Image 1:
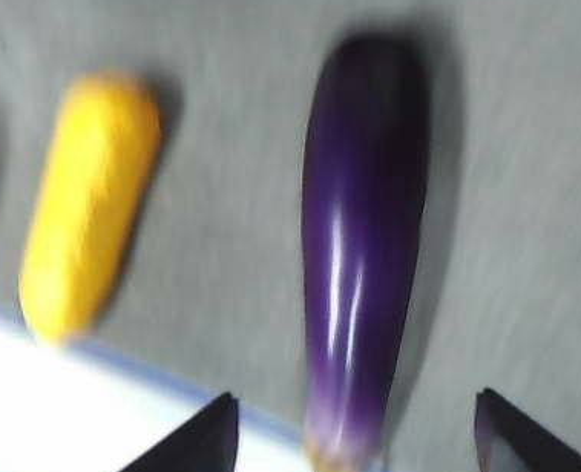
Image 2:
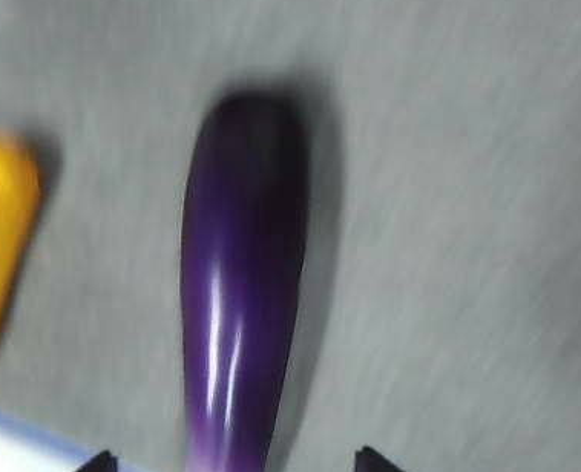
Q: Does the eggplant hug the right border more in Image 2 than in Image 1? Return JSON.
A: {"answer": "no"}
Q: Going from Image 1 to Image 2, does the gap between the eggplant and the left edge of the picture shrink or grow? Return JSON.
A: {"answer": "shrink"}
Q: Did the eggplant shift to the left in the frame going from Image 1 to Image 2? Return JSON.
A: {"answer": "yes"}
